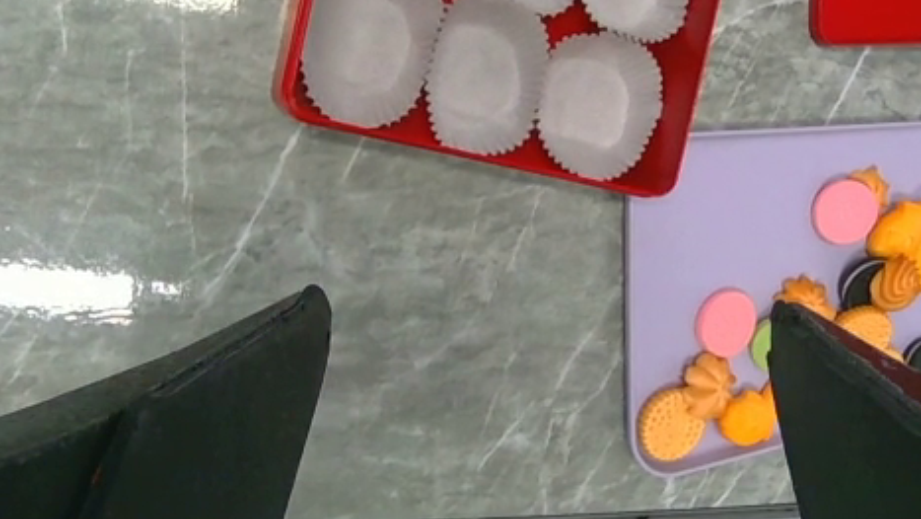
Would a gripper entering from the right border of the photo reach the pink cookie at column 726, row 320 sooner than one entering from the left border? yes
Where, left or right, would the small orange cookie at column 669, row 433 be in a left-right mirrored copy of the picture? left
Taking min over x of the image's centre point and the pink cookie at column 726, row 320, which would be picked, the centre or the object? the centre
